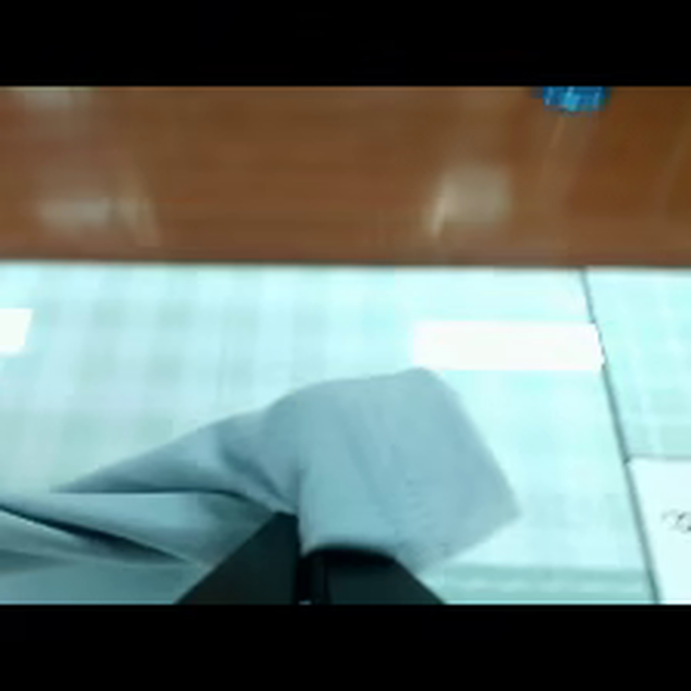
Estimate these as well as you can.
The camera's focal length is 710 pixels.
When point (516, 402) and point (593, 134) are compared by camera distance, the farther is point (593, 134).
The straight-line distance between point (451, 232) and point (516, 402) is 24.7 cm.
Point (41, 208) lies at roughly 90.8 cm from the camera.
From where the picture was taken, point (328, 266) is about 84.7 cm away.
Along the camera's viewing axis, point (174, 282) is 84.0 cm out.
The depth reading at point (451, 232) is 87.0 cm.
